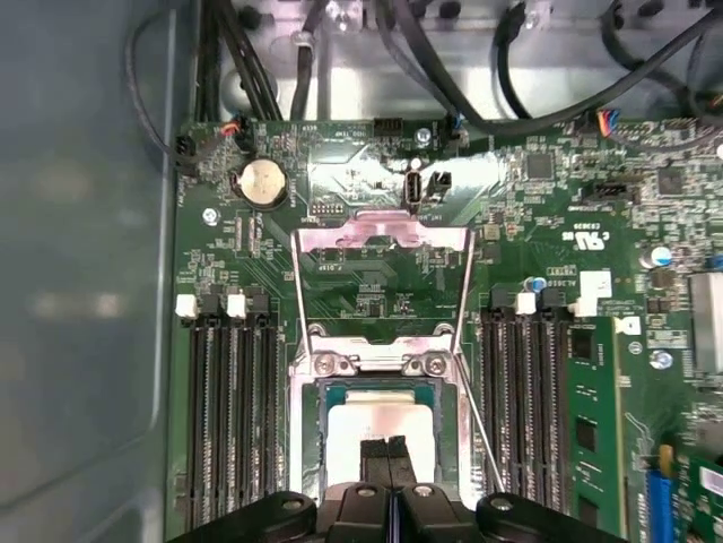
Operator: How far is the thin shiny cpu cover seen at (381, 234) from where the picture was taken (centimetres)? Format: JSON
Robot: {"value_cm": 19.6}
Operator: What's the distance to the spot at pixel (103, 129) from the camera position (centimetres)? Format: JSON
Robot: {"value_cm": 14.9}
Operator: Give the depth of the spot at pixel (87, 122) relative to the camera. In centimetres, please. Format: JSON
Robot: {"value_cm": 14.0}
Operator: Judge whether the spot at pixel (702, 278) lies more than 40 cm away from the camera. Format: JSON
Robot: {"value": false}
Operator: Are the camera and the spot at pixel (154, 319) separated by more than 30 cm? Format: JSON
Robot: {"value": false}
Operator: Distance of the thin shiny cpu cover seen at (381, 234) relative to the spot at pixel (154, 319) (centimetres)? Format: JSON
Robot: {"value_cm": 10.2}
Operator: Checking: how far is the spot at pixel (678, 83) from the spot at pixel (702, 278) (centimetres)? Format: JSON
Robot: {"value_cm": 8.7}
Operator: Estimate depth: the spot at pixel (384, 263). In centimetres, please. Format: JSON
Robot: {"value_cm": 19.6}
